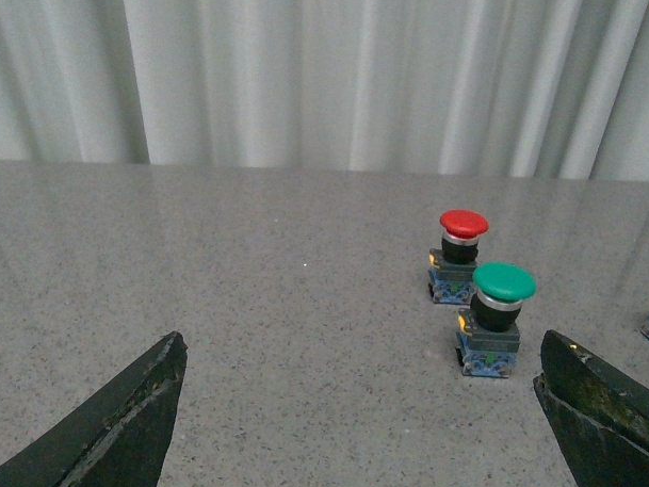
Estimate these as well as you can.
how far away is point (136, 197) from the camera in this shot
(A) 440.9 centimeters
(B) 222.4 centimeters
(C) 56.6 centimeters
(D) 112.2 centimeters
C
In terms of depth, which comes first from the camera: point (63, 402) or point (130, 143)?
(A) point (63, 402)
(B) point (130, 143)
A
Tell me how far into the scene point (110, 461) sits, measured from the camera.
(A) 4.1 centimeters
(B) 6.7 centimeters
B
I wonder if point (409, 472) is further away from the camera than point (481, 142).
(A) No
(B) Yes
A
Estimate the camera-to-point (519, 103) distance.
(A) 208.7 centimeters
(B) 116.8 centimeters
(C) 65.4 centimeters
C
